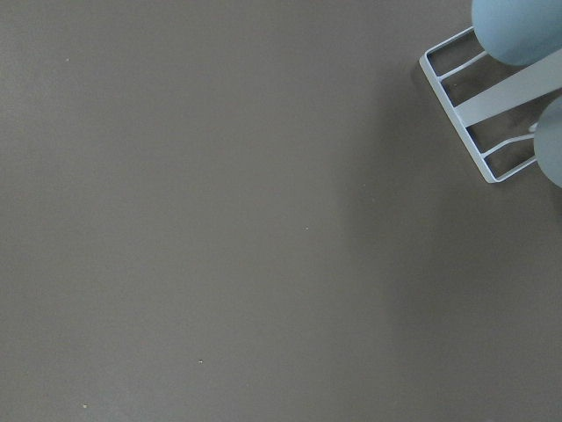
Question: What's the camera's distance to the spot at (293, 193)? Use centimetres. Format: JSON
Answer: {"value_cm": 36.6}

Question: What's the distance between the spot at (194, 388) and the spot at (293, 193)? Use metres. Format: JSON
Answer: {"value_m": 0.193}

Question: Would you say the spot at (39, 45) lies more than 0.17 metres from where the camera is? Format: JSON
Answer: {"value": true}

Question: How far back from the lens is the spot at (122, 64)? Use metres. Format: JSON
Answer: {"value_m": 0.362}

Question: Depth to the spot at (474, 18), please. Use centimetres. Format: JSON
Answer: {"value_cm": 29.0}

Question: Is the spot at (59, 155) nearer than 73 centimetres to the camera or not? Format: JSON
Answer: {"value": true}

